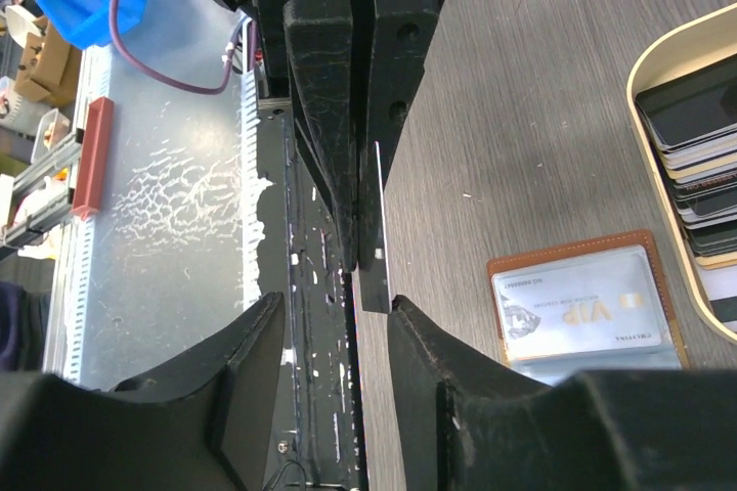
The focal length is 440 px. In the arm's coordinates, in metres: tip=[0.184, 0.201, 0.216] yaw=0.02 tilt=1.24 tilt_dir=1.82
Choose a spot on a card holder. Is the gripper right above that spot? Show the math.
Card holder: at (619, 240)
Going straight down, the gripper lands at: (493, 348)
Gap right in the picture ~ 0.089 m
Gap up in the picture ~ 0.062 m
Picture right, in the arm's axes = (cos(yaw), sin(yaw)) = (cos(0.02), sin(0.02)) = (1.000, 0.020)
Picture up, in the arm's axes = (-sin(yaw), cos(yaw)) = (-0.020, 1.000)
Move = gap right * picture right + gap up * picture up = 0.089 * (1.000, 0.020) + 0.062 * (-0.020, 1.000) = (0.088, 0.064) m
New position = tip + move = (0.184, 0.201) + (0.088, 0.064) = (0.272, 0.265) m
Length of the move = sqrt(0.088**2 + 0.064**2) = 0.109 m
Lined up (within 0.02 m)? 0.109 >= 0.02, so no
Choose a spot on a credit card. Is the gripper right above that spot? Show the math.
Credit card: at (577, 304)
Going straight down, the gripper lands at: (493, 348)
Gap right in the picture ~ 0.059 m
Gap up in the picture ~ 0.024 m
Picture right, in the arm's axes = (cos(yaw), sin(yaw)) = (cos(0.02), sin(0.02)) = (1.000, 0.020)
Picture up, in the arm's axes = (-sin(yaw), cos(yaw)) = (-0.020, 1.000)
Move = gap right * picture right + gap up * picture up = 0.059 * (1.000, 0.020) + 0.024 * (-0.020, 1.000) = (0.059, 0.025) m
New position = tip + move = (0.184, 0.201) + (0.059, 0.025) = (0.243, 0.226) m
Length of the move = sqrt(0.059**2 + 0.025**2) = 0.064 m
Lined up (within 0.02 m)? 0.064 >= 0.02, so no
